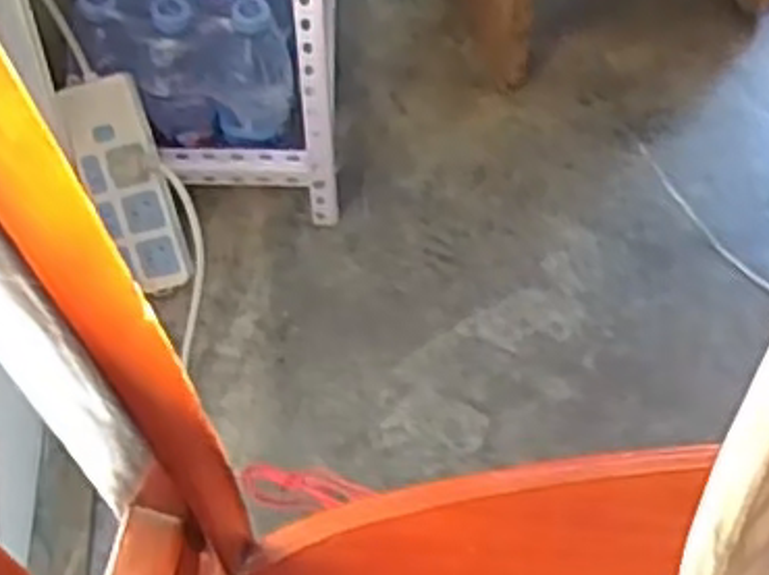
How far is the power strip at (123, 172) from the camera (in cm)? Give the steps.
Opposite edges: (87, 80), (163, 295)
True span ≈ 20.2 cm
Apparent span = √((163 - 87)² + (295 - 80)²) = 228 px
Focal length ≈ 1200 px
Depth = focal length · true span / apparent span = 1200 · 20.2 / 228 = 106.3 cm
